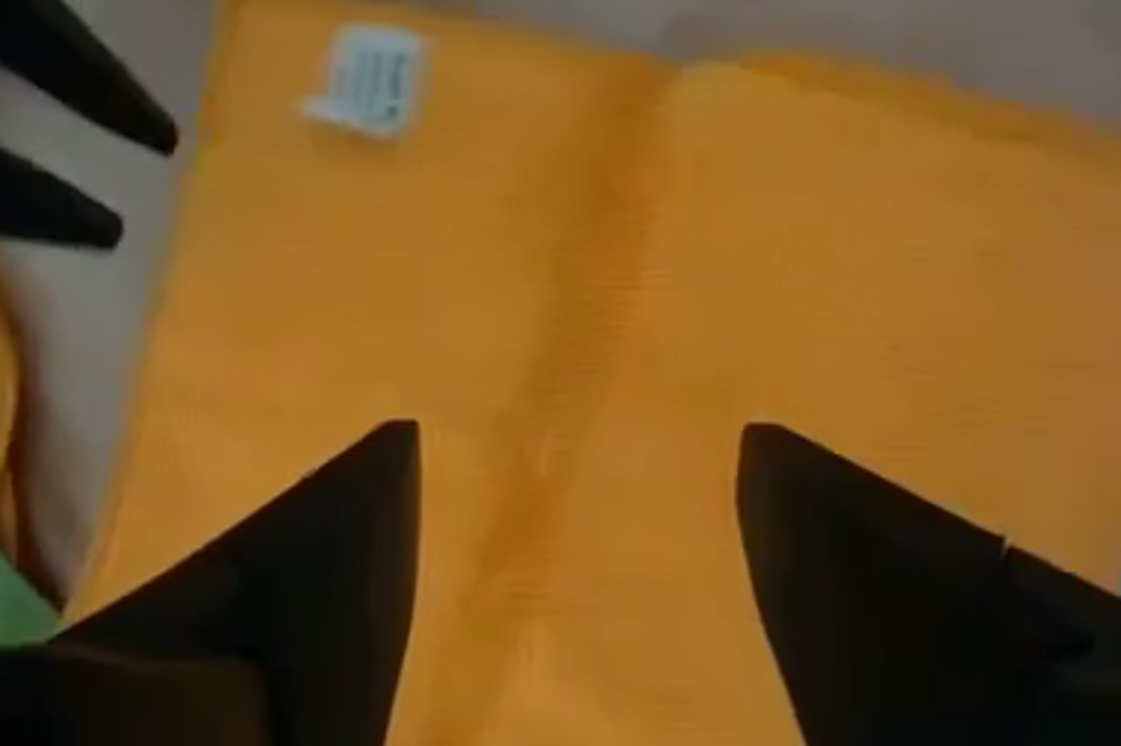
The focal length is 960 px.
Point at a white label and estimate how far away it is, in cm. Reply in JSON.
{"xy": [376, 63], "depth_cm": 19.6}
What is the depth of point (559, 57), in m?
0.184
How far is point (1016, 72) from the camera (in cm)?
16.0
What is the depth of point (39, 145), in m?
0.236
